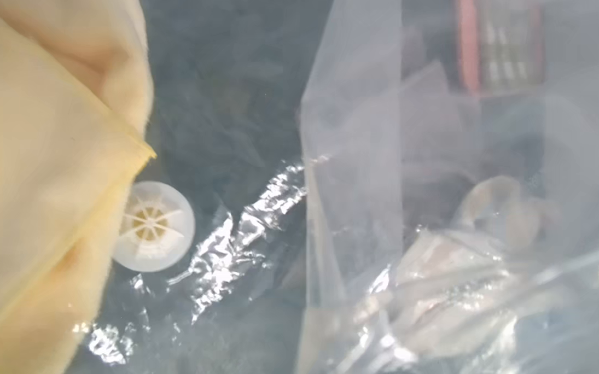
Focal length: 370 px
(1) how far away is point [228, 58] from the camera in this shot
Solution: 27.7 centimeters
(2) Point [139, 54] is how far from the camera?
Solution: 19.2 centimeters
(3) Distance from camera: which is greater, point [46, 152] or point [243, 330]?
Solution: point [243, 330]
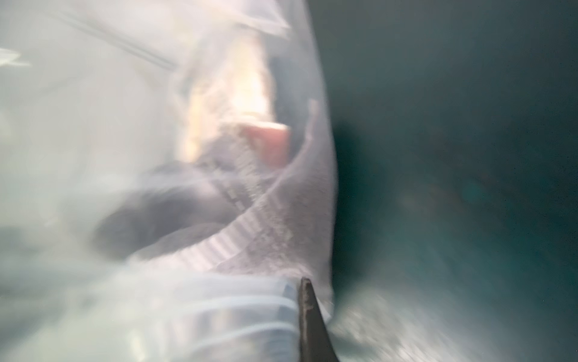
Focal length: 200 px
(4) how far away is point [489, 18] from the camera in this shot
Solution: 14.4 centimeters
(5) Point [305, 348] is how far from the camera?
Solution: 6.3 centimeters
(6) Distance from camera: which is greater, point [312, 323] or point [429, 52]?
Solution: point [429, 52]
